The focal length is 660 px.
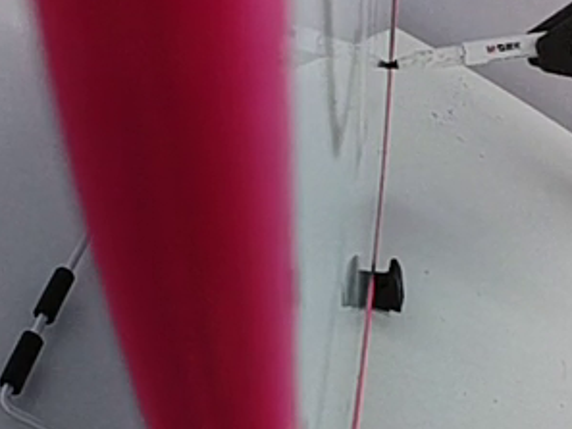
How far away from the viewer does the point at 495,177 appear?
1.735 feet

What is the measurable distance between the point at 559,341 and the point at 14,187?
13.74 inches

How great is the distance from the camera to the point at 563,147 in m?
0.637

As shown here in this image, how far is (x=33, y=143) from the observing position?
369 mm

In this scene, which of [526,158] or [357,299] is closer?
[357,299]

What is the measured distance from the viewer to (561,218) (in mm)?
523

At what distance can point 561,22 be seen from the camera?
0.843 ft

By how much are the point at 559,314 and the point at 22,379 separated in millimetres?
346

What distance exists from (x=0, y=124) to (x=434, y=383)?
0.295 m

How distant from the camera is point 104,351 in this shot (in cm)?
28.5

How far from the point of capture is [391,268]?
1.210 ft

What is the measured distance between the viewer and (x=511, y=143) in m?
0.593

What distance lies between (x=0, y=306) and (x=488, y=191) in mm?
375

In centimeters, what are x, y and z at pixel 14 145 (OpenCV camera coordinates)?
(-15.9, -4.3, 36.3)

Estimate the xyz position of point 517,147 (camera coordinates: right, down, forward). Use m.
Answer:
(0.216, -0.066, 0.589)

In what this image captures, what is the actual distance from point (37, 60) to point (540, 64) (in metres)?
0.333

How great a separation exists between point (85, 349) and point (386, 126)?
0.319 meters

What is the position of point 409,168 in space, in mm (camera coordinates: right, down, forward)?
(93, -35, 489)

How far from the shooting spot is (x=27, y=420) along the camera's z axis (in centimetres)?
24.7
